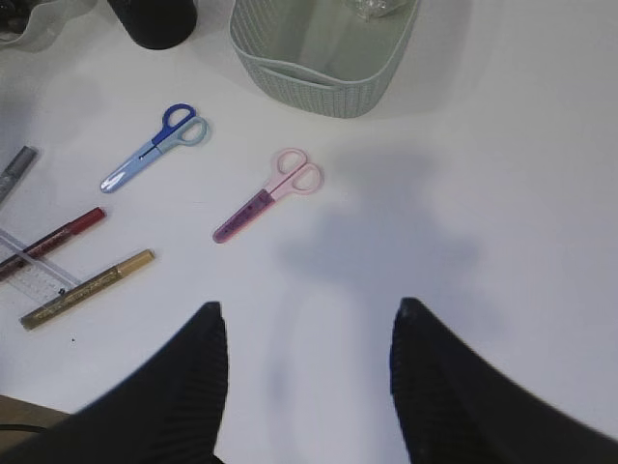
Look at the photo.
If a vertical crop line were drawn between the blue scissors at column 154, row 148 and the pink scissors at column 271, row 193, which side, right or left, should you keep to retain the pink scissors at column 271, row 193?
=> right
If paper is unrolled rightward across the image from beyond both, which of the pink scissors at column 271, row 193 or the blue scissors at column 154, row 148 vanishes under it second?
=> the pink scissors
